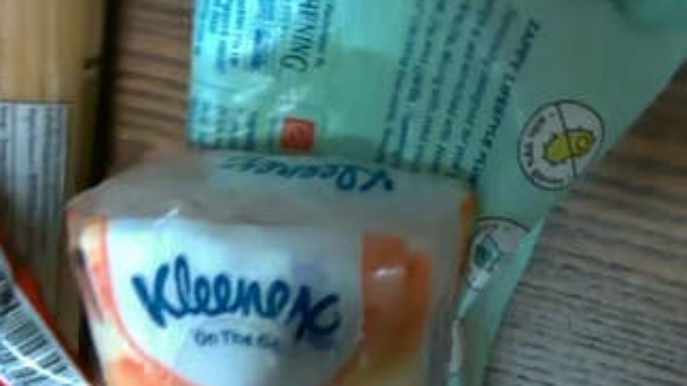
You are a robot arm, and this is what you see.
- farther item, the teal wipes packet at (435,39) vs pixel (49,351): Pixel (49,351).
- distance camera to pixel (476,179): 3.9 inches.
- estimated depth of pixel (567,98): 3.6 inches.
- pixel (147,353) depth: 3.9 inches.
